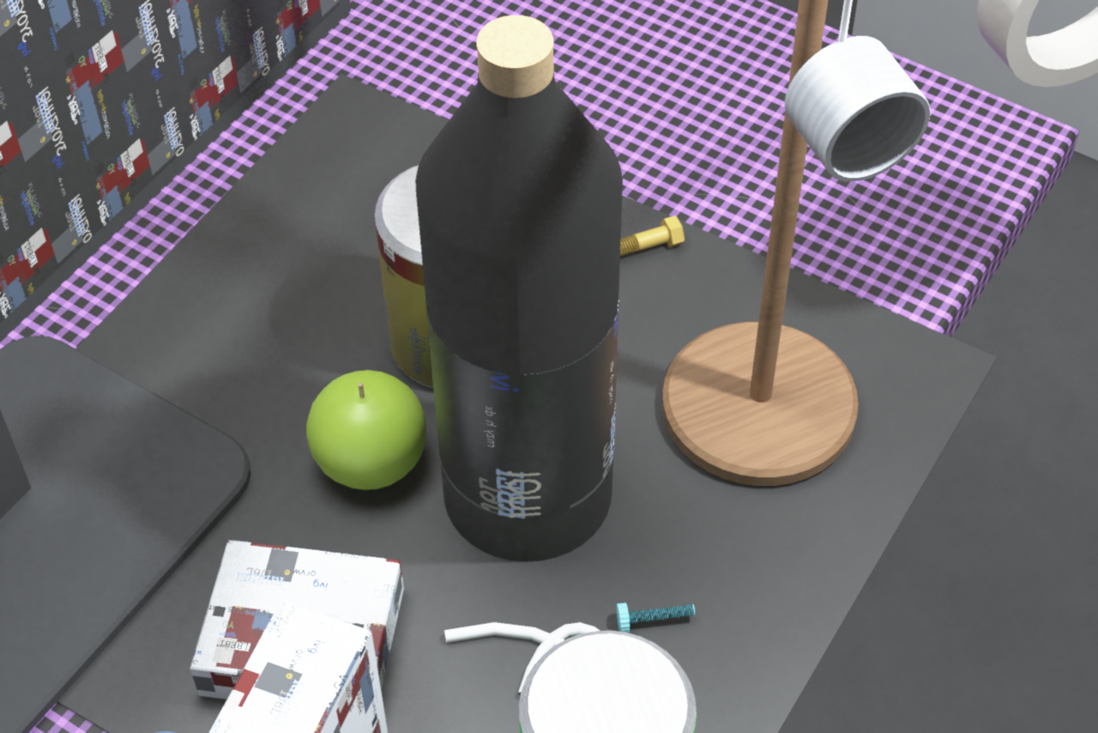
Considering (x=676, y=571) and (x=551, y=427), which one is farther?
(x=676, y=571)

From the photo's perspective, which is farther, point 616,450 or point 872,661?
point 872,661

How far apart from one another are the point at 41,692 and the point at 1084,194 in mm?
1722

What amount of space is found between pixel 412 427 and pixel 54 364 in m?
0.213

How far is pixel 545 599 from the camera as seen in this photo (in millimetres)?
942

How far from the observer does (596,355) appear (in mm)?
848

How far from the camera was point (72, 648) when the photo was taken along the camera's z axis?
915 mm

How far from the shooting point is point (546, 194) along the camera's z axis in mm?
763

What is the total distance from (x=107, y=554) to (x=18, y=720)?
9.6 cm

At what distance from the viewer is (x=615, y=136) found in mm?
1143

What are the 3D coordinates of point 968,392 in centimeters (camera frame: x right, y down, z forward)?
(22.7, 1.4, 102.0)

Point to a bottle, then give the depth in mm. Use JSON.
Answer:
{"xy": [522, 303], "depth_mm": 795}

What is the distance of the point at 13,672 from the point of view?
908 mm

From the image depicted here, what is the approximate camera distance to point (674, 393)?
100.3cm

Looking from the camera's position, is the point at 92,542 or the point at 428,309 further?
the point at 92,542

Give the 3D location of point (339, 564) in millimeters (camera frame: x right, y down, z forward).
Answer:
(-103, 97, 923)

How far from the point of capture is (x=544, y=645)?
919 millimetres

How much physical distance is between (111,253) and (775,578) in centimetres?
42.8
